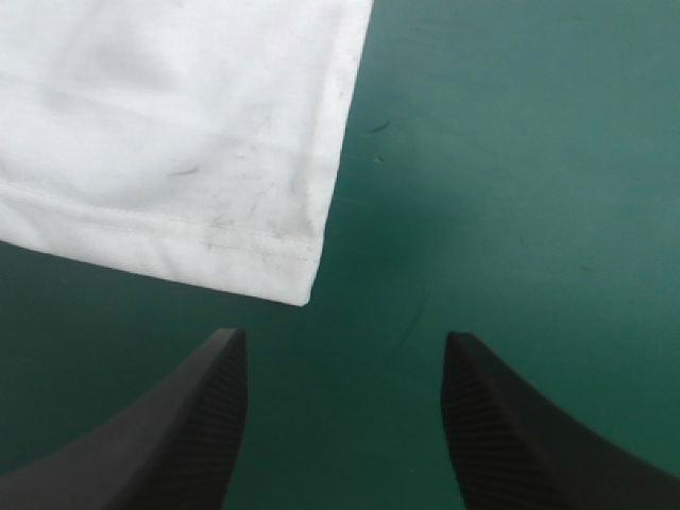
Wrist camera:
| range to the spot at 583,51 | 168 mm |
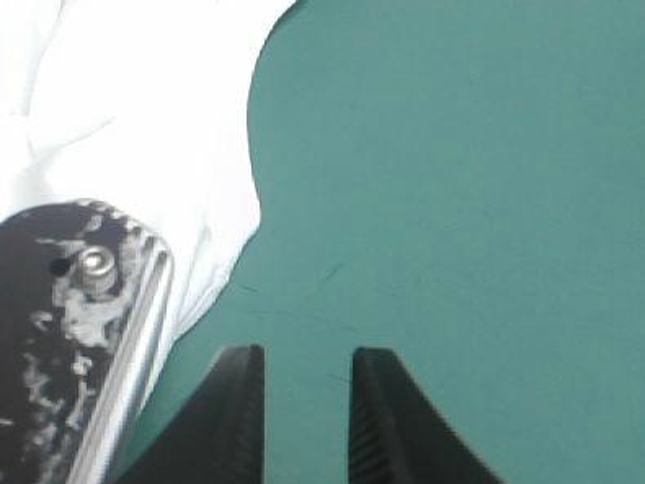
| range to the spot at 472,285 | 361 mm |
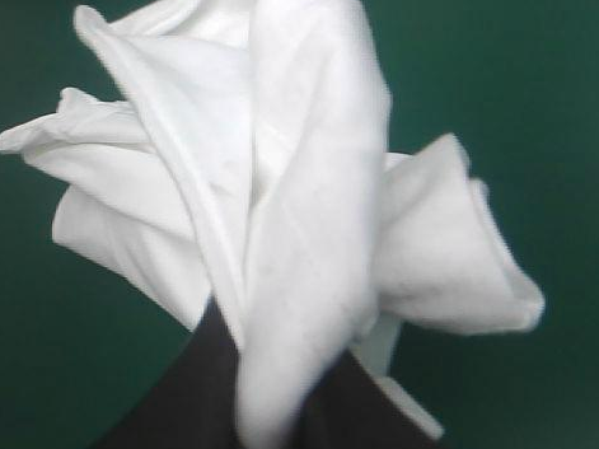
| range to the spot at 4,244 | 588 mm |
